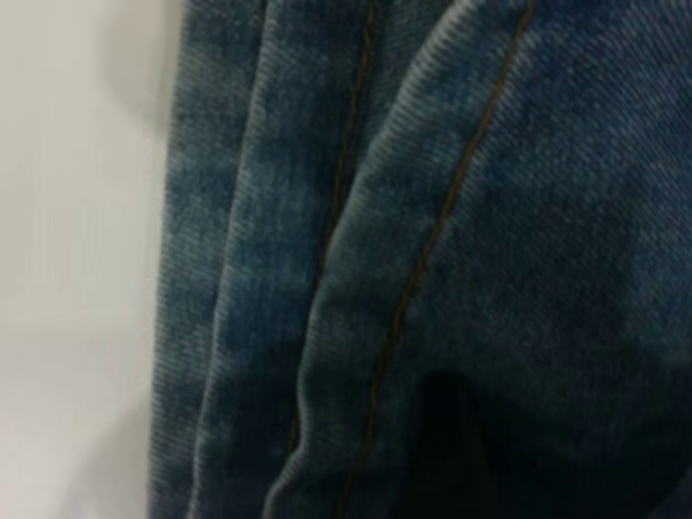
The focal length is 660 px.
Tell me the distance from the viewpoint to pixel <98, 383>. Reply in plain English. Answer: Pixel <98, 383> has a depth from the camera of 12.9 cm.
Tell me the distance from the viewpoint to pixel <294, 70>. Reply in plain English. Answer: Pixel <294, 70> has a depth from the camera of 10.9 cm.
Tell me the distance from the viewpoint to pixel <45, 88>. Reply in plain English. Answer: Pixel <45, 88> has a depth from the camera of 12.2 cm.
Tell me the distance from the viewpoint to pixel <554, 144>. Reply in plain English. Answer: Pixel <554, 144> has a depth from the camera of 10.3 cm.
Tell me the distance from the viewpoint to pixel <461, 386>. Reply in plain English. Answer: Pixel <461, 386> has a depth from the camera of 11.4 cm.
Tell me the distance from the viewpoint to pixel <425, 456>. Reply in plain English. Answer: Pixel <425, 456> has a depth from the camera of 9.5 cm.
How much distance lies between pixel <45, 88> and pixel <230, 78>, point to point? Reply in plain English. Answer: Pixel <45, 88> and pixel <230, 78> are 3.6 cm apart.
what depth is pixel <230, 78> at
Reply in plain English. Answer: Pixel <230, 78> is at a depth of 11.4 cm.
